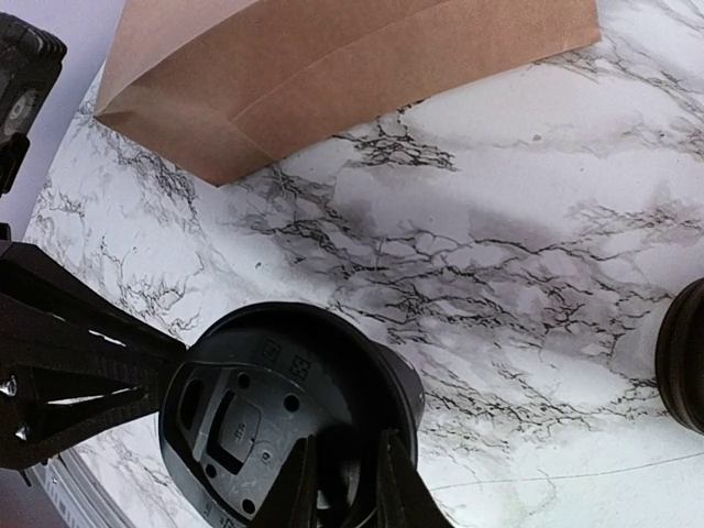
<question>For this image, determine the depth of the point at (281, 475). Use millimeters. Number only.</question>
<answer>72</answer>
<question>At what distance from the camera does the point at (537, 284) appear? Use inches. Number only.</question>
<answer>7.4</answer>
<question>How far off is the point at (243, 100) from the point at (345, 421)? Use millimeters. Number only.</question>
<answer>181</answer>
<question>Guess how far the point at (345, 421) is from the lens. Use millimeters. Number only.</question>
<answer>91</answer>
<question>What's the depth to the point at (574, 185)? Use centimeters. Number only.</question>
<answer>19.0</answer>
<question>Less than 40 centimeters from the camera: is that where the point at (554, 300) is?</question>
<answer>Yes.</answer>
